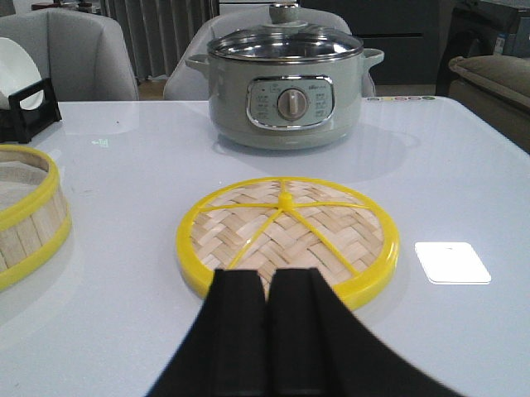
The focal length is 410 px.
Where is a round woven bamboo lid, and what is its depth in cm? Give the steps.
Location: (266, 225)
Edge pixels: (178, 230), (397, 249)
Apparent size = √((397 - 178)² + (249 - 230)²) = 220 px
Physical size ≈ 21.3 cm
Depth = focal length · physical size / apparent size = 410 · 21.3 / 220 = 39.7 cm
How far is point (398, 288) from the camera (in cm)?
35.9
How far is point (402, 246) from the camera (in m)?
0.412
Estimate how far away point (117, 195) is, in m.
0.516
